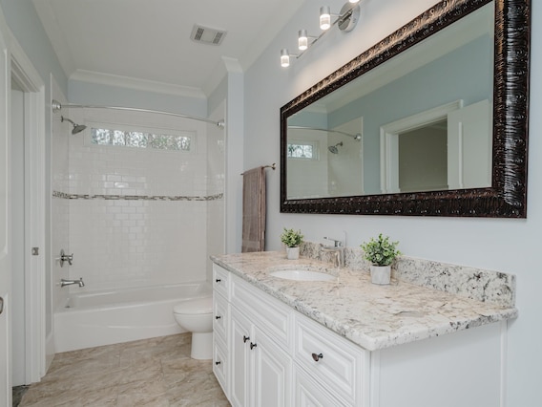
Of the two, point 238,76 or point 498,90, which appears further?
point 238,76

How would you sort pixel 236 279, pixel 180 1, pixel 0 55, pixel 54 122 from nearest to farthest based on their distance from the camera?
pixel 0 55 < pixel 236 279 < pixel 180 1 < pixel 54 122

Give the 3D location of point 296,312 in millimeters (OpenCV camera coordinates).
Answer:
(89, 383, 1146)

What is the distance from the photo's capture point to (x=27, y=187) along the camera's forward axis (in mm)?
2268

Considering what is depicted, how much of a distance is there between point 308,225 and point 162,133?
2566 mm

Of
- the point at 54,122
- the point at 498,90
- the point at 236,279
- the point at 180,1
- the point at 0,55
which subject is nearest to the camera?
the point at 498,90

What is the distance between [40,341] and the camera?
232cm

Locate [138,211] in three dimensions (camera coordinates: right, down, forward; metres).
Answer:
(-1.54, 0.09, 3.81)

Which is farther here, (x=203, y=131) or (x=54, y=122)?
(x=203, y=131)

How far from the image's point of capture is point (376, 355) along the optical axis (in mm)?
822

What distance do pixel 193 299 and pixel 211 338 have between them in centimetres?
40

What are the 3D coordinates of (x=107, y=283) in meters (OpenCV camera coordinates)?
(-1.82, 0.89, 3.65)

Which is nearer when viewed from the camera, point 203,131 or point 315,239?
point 315,239

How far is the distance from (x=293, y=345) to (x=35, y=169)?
220cm

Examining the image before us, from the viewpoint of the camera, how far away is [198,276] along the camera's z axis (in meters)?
4.07

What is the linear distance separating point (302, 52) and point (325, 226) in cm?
113

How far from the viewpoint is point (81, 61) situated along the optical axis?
3162 millimetres

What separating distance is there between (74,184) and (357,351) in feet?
11.7

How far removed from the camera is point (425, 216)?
4.20ft

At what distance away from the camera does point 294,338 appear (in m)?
1.16

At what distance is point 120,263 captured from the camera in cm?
373

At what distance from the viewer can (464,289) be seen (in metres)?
1.12

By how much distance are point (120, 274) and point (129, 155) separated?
136cm
